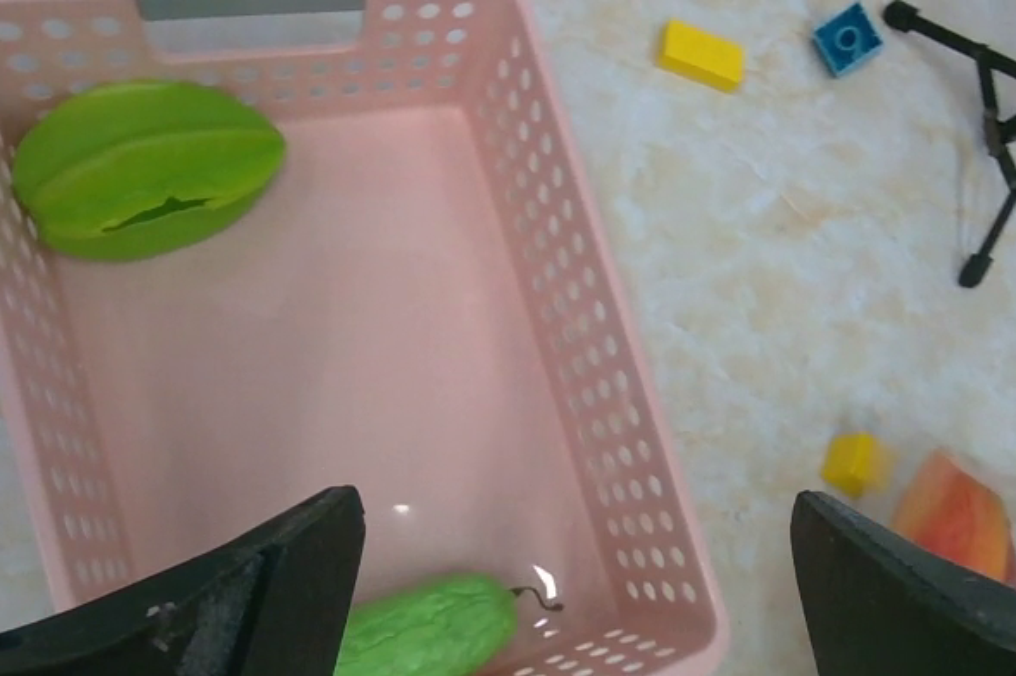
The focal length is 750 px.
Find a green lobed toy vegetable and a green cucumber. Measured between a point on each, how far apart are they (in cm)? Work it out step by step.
Green lobed toy vegetable: at (149, 159), depth: about 27.4 cm
Green cucumber: at (423, 637), depth: about 28.4 cm
Gap in the image plane: about 20.6 cm
Depth gap = 28.4 - 27.4 = 1.0 cm
Total distance = sqrt(gap in the image plane^2 + depth gap^2) = sqrt(20.6^2 + 1.0^2) = 20.6 cm
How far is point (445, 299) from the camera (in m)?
0.356
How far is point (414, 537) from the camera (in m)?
0.331
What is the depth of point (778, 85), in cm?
45.8
